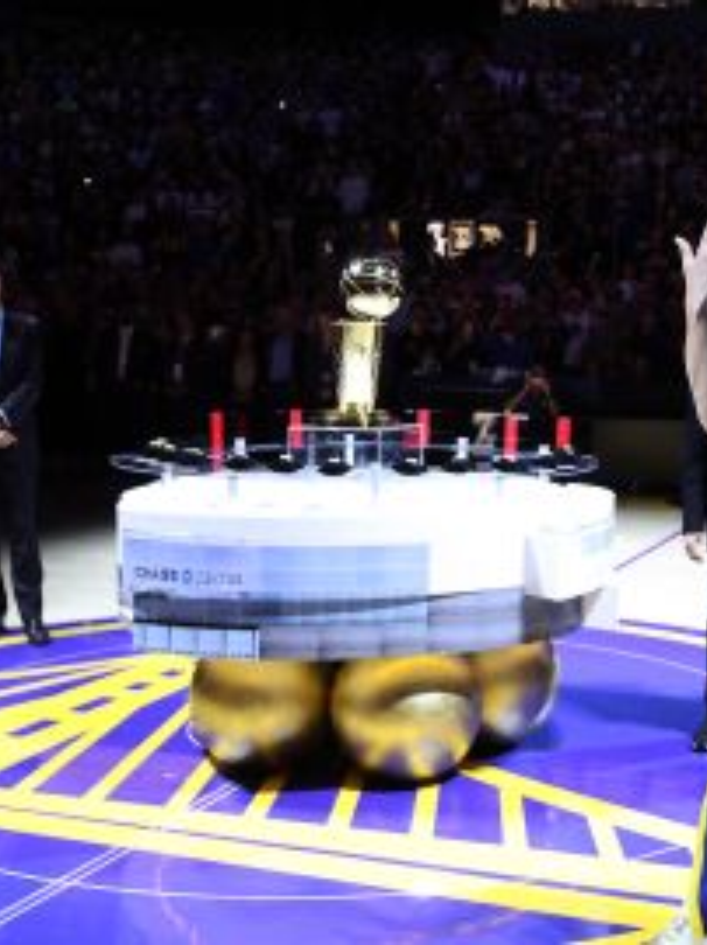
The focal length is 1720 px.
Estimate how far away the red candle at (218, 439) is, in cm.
536.3
